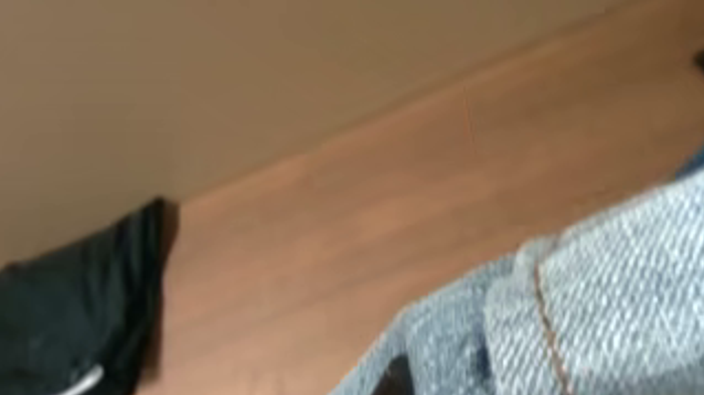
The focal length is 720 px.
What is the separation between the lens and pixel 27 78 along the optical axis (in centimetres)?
79.5

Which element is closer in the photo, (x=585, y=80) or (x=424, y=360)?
(x=424, y=360)

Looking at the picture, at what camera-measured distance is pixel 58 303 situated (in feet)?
3.06

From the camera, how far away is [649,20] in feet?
2.34

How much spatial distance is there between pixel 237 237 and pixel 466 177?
0.30 m

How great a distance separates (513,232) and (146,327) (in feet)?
1.47

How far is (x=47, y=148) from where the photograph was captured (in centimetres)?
88.9

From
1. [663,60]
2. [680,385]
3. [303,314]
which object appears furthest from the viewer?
[303,314]

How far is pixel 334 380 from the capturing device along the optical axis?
0.70 m

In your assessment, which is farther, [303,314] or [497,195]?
[303,314]

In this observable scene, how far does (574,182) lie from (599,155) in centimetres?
3.6

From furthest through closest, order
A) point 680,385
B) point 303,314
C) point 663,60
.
point 303,314 > point 663,60 > point 680,385

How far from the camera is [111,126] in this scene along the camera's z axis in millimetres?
864

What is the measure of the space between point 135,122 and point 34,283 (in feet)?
0.87

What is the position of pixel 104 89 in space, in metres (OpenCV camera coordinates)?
(-0.263, -0.119, 0.813)

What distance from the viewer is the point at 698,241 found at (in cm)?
6.9

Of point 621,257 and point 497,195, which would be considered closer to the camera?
point 621,257

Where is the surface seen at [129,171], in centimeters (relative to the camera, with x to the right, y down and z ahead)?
(-26.9, -3.5, 93.0)

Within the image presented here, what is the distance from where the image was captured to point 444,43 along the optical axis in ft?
2.57

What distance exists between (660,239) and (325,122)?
0.81 m

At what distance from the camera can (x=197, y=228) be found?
0.94 meters

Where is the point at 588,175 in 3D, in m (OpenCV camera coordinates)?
(0.224, -0.020, 0.657)

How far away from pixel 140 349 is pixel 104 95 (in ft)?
0.93
